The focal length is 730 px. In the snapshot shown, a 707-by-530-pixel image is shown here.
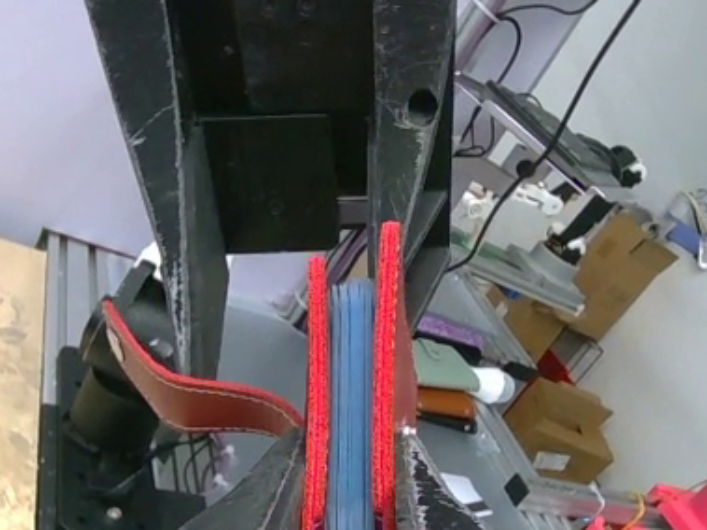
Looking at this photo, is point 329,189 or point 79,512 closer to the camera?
point 329,189

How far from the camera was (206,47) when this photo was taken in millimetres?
216

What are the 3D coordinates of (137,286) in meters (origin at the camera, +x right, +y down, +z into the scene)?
(-0.144, 0.015, 0.493)

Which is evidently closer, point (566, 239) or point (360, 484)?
point (360, 484)

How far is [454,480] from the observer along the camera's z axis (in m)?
0.775

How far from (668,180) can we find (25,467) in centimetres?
284.2

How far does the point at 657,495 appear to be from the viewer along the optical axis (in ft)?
3.095

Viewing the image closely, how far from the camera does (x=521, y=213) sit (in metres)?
1.608

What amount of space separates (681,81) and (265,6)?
279.3 centimetres

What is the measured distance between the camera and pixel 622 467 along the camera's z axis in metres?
2.775

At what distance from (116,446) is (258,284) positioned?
0.367 m

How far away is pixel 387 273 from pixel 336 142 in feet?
0.324

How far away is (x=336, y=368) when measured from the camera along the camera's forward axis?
0.130 metres

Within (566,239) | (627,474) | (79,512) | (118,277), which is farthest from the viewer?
(627,474)

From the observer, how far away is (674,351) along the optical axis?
275.6cm

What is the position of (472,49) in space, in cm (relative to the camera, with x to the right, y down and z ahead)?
(12.5, -22.2, 76.8)

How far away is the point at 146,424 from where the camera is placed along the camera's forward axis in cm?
53.9

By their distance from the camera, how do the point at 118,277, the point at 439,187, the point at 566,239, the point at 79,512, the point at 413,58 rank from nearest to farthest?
the point at 413,58, the point at 439,187, the point at 79,512, the point at 118,277, the point at 566,239

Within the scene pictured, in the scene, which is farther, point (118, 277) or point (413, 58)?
point (118, 277)

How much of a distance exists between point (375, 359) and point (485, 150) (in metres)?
0.821

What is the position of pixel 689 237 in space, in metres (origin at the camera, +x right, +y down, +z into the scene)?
(1.342, -0.108, 2.848)

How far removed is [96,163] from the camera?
0.764 meters

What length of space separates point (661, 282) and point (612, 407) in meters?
0.546
